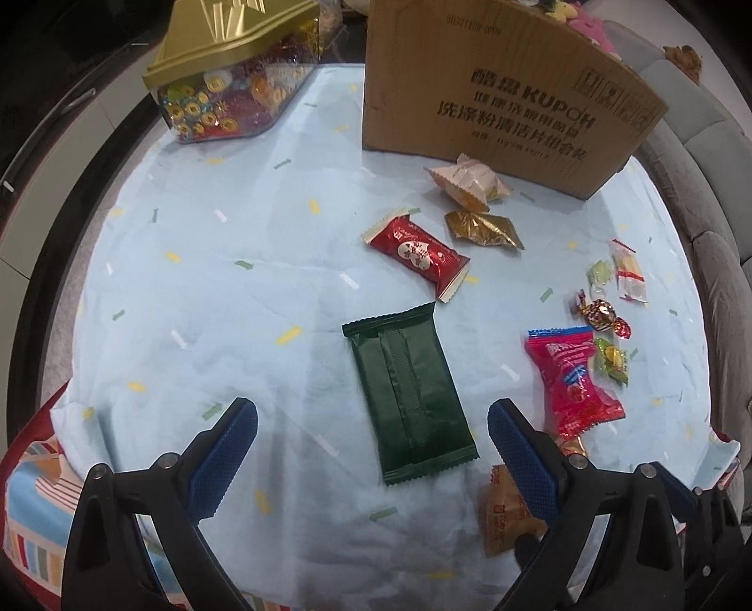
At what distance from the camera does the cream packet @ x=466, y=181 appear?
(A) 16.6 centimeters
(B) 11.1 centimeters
(A)
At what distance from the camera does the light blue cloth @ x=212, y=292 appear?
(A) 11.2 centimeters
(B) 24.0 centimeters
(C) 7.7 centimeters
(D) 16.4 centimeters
(D)
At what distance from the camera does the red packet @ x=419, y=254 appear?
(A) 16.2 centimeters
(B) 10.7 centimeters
(A)
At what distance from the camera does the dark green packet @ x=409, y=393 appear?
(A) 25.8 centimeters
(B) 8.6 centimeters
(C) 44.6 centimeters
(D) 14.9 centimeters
(D)
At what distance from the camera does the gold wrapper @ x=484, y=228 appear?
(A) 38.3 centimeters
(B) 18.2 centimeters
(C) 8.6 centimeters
(B)
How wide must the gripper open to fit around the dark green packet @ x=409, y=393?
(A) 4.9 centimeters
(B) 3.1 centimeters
(A)
